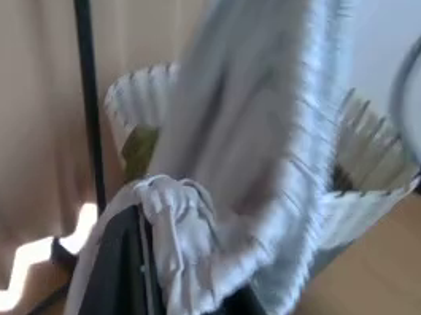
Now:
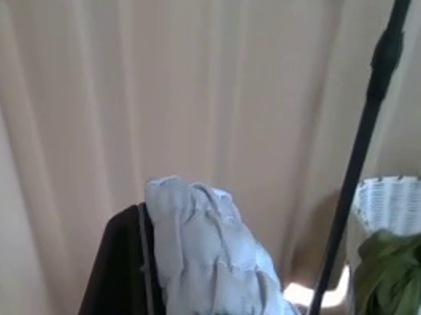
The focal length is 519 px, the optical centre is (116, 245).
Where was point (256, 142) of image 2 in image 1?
out of view
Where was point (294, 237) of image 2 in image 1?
[69, 158]
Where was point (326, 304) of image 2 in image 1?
hidden
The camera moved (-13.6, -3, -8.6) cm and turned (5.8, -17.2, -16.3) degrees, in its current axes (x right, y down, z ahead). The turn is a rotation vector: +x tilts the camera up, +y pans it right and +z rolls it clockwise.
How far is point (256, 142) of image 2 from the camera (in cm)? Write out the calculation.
In image 1: out of view, so can't triangulate
Estimated depth: about 94.2 cm
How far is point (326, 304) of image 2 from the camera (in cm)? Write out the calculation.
In image 1: hidden, so can't triangulate
Estimated depth: about 134.2 cm
